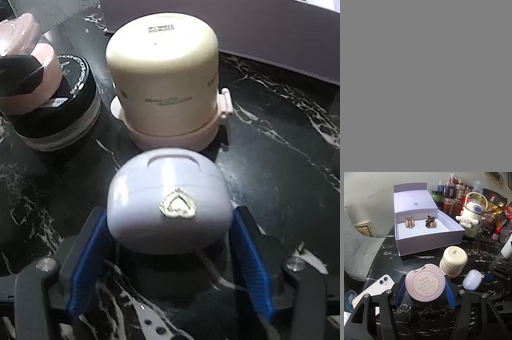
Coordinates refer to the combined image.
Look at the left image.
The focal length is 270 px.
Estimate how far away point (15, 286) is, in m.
0.056
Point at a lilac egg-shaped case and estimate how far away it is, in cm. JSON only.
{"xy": [169, 204], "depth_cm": 8.9}
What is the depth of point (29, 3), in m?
0.646
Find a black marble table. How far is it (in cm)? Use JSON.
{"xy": [325, 171], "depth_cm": 13.8}
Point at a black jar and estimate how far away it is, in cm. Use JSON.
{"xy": [60, 112], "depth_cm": 14.8}
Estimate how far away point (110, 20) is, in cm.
23.5
